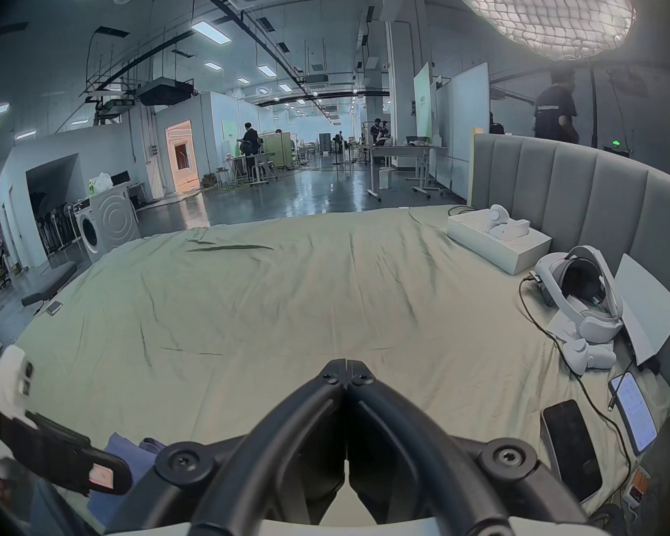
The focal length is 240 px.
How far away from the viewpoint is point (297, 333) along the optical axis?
40.8cm

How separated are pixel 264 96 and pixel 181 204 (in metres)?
4.305

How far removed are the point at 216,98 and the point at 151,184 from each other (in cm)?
324.0

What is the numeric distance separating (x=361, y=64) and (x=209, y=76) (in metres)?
4.697

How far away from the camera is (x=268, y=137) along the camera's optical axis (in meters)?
5.833

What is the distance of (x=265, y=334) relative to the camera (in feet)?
1.347

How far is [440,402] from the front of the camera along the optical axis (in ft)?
0.870

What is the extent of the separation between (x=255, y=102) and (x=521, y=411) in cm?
833.8

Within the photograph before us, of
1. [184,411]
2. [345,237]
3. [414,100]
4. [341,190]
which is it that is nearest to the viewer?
[184,411]

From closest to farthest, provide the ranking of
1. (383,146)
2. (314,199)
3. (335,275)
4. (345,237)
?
(335,275) < (345,237) < (383,146) < (314,199)

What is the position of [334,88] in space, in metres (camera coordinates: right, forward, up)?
(-0.062, 5.869, 5.473)

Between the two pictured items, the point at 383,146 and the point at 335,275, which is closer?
the point at 335,275

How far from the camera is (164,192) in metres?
6.087

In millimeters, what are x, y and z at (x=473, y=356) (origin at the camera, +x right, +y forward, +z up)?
(221, 320, -143)

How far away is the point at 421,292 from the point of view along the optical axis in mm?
481

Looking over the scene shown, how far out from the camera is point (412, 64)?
409.0 centimetres

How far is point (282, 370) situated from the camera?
0.340 metres

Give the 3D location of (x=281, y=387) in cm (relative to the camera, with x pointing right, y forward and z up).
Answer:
(-7.8, 31.2, -17.5)

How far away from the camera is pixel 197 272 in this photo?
2.110ft

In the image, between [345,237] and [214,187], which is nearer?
[345,237]

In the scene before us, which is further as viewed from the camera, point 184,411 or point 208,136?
point 208,136

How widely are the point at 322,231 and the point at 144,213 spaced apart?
20.314 ft

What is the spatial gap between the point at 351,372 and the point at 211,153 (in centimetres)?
761.2
